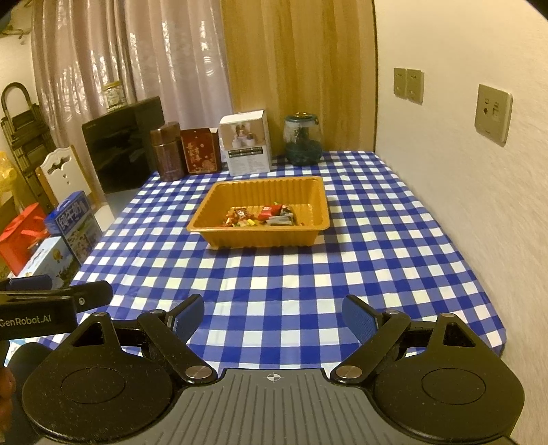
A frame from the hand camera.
For my depth test, please say which of the blue milk carton near (77,224) and the orange plastic tray near (303,193) is the farther object.
[A] the blue milk carton [B] the orange plastic tray
[A]
The orange plastic tray near (303,193): how wide?
[A] 272 millimetres [B] 157 millimetres
[A]
